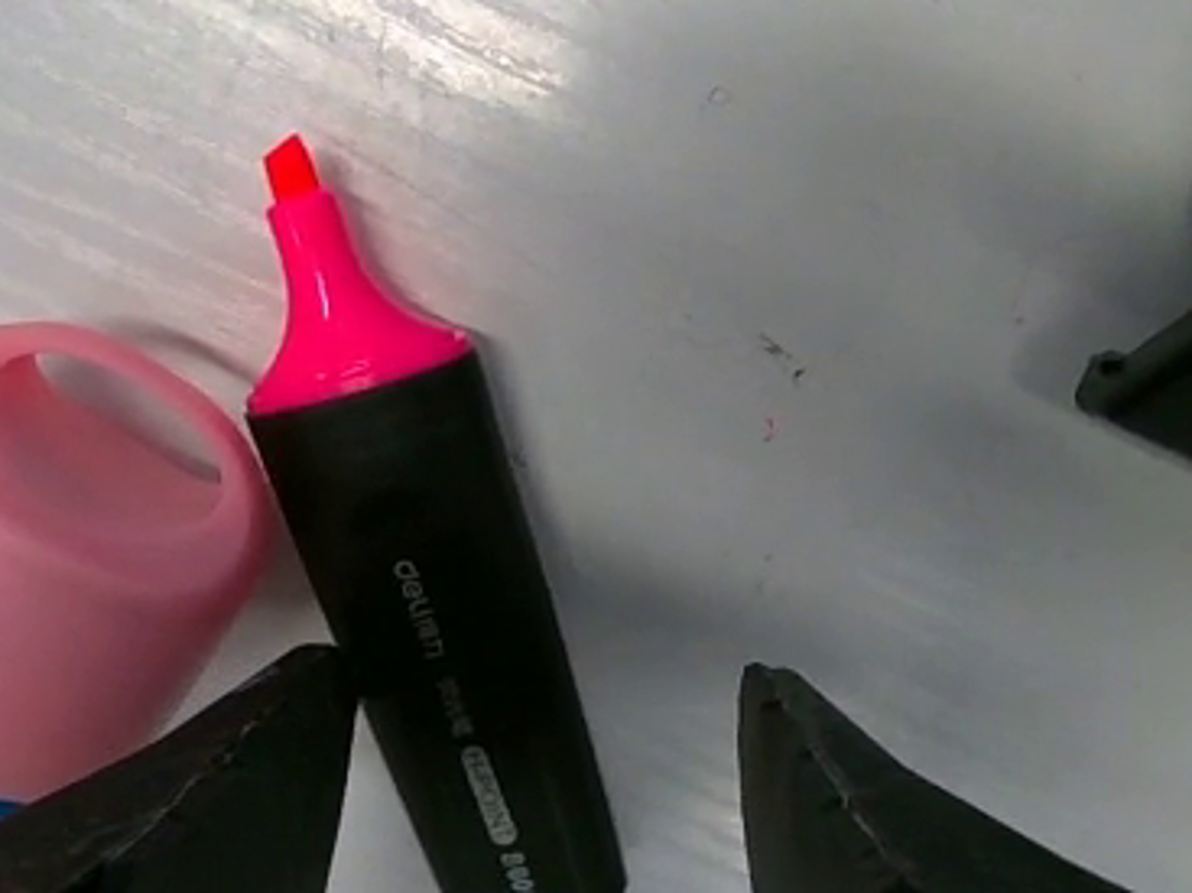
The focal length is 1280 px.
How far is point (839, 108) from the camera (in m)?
0.14
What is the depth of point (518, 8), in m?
0.14
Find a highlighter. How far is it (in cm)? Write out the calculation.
Location: (375, 423)
Endpoints: (306, 572), (521, 500)
Span in pixels = √((521 - 306)² + (572 - 500)²) = 227 px
True span ≈ 2.6 cm
Depth = focal length · true span / span in pixels = 1280 · 2.6 / 227 = 14.7 cm
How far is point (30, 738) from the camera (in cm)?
12.9
